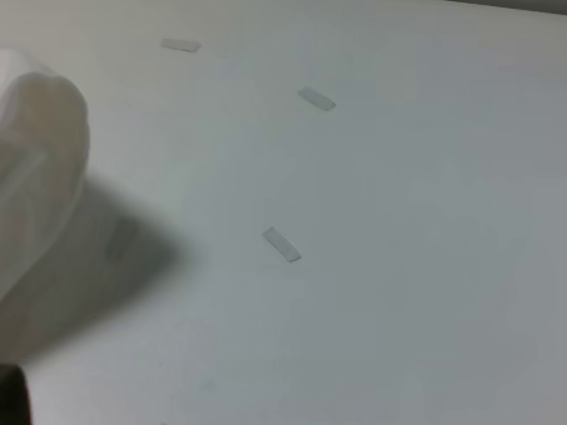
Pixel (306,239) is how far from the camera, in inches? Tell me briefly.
The range from the camera to pixel (306,239) is 19.5 inches.

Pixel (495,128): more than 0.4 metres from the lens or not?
yes

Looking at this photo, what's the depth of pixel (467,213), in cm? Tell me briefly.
The distance from the camera to pixel (467,213) is 51.2 centimetres.

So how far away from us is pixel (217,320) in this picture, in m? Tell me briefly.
In camera coordinates, pixel (217,320) has a depth of 0.450 metres.

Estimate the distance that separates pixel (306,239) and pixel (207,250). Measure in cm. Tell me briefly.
The direct distance between pixel (306,239) and pixel (207,250) works out to 6.4 centimetres.

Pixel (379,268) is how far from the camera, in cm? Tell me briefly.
Pixel (379,268) sits 47.9 centimetres from the camera.

